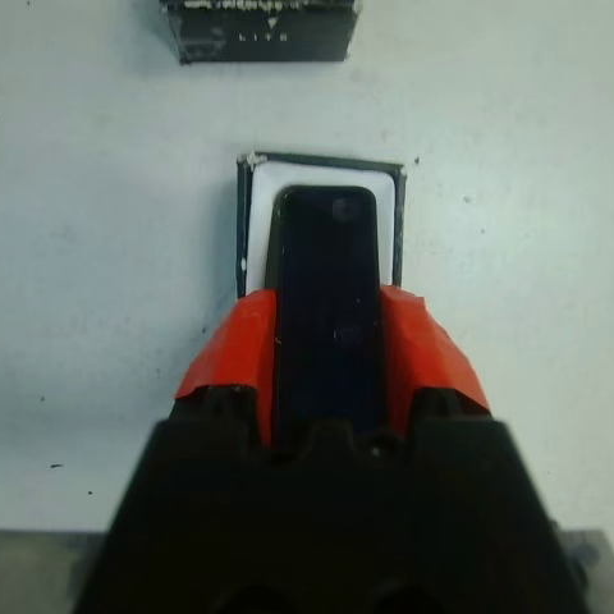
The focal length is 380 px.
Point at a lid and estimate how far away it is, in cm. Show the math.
Location: (257, 32)
Opposite edges: (172, 31), (353, 31)
Size in pixels = 353 - 172 = 181 px
Physical size: about 5.2 cm
Distance from the camera = focal length * physical size / size in pixels = 380 * 5.2 / 181 = 10.9 cm
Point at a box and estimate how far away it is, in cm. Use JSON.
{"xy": [244, 218], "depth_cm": 10.8}
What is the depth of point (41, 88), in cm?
11.8
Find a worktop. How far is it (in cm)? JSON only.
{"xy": [567, 256], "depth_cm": 14.7}
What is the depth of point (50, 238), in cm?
12.2
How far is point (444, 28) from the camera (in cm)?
13.3
